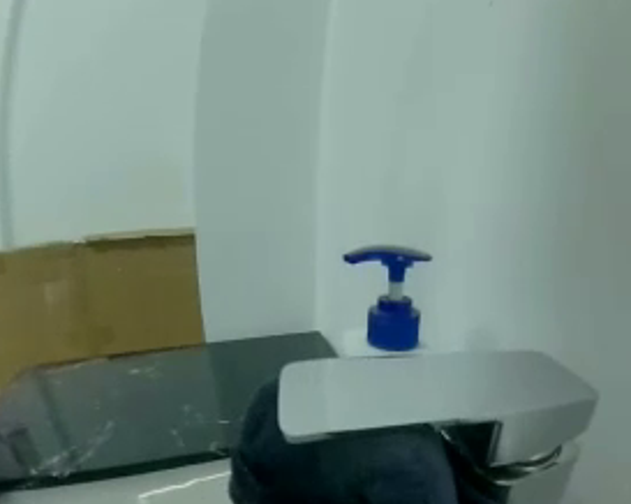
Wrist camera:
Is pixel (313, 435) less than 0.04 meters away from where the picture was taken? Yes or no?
No.

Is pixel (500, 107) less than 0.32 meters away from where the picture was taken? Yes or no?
Yes.

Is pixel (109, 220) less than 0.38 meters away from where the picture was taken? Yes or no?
No.

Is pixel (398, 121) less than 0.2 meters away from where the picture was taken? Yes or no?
No.

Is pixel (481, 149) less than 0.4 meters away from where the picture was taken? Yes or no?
Yes.

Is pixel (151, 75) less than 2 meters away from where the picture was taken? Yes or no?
Yes.

